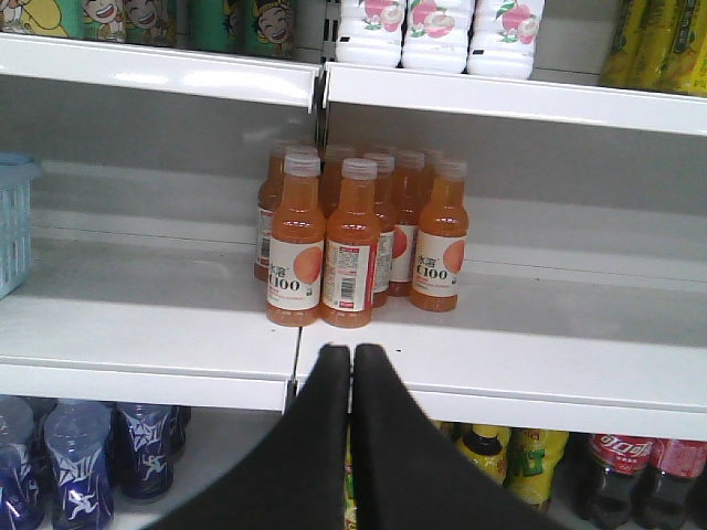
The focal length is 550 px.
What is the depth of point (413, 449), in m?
0.076
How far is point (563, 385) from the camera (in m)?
0.578
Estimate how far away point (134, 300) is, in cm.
66.9
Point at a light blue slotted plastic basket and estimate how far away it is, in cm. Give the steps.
Location: (18, 168)
Opposite edges: (20, 154), (20, 284)
Size in the image = 284 - 154 = 130 px
Actual size ≈ 15.6 cm
Distance from the camera = focal length · actual size / size in the image = 550 · 15.6 / 130 = 66.0 cm
